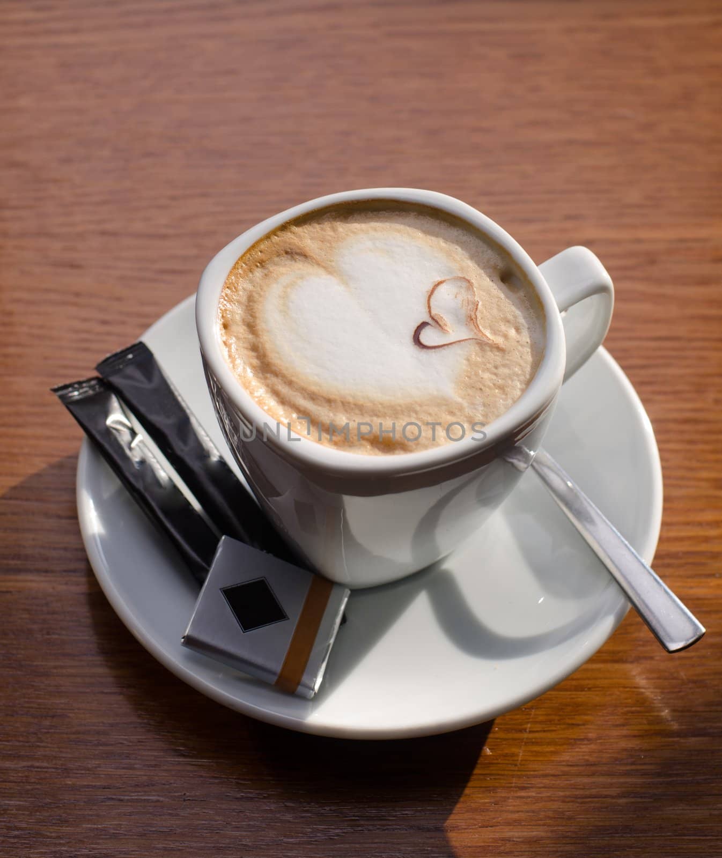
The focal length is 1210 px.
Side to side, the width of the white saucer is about 5.5 inches.
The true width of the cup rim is 3.4 inches.
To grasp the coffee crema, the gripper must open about 3.1 inches.
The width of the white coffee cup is 3.5 inches.
